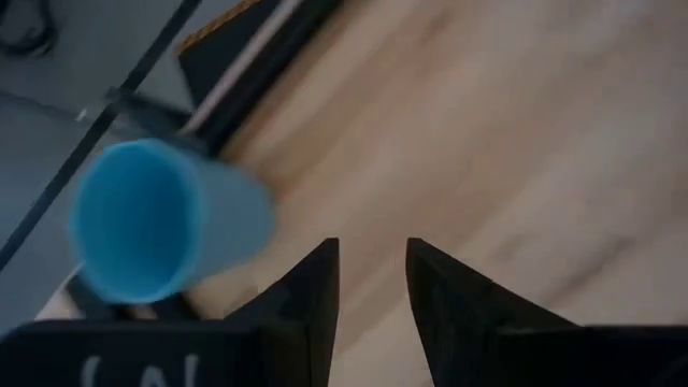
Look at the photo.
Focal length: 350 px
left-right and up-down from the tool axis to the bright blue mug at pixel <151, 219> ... left 5.0 in / down 1.1 in
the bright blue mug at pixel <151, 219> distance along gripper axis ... 3.7 in
